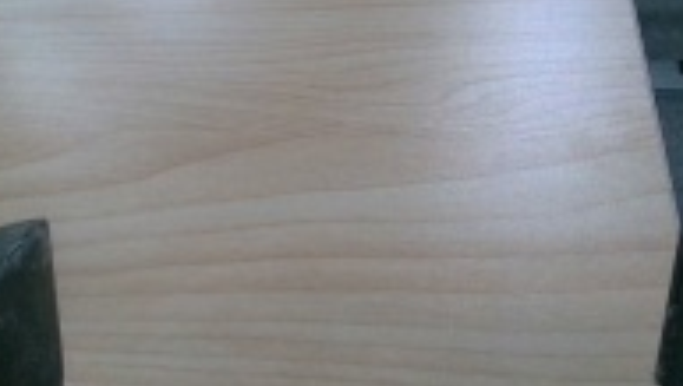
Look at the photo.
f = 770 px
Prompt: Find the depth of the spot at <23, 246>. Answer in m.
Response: roughly 0.086 m

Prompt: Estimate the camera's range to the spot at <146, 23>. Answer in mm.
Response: roughly 261 mm

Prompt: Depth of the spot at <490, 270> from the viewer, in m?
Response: roughly 0.169 m

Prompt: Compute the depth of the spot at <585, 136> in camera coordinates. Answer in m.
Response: roughly 0.200 m

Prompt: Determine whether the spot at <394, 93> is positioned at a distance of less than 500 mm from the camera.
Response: yes

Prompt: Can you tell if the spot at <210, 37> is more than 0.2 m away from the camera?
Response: yes

